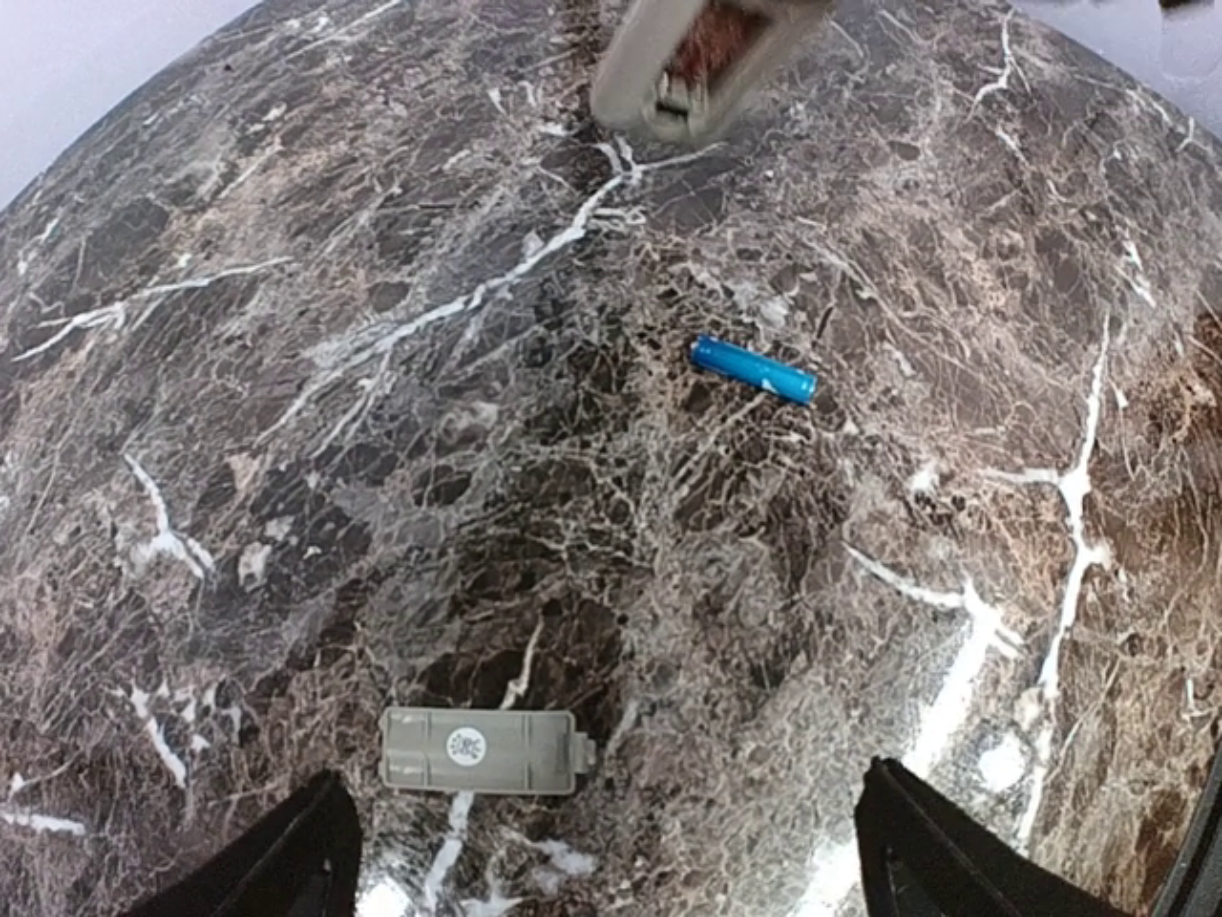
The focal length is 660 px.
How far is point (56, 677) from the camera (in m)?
0.178
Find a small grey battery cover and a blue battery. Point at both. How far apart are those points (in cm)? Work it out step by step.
Small grey battery cover: at (520, 753), depth ~ 17.0 cm
Blue battery: at (715, 354), depth ~ 21.6 cm
Gap across the image ~ 13.2 cm
Depth gap = 21.6 - 17.0 = 4.6 cm
Total distance = sqrt(gap across the image**2 + depth gap**2) = sqrt(13.2**2 + 4.6**2) = 14.0 cm
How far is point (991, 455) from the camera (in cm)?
20.4
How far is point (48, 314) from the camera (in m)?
0.250
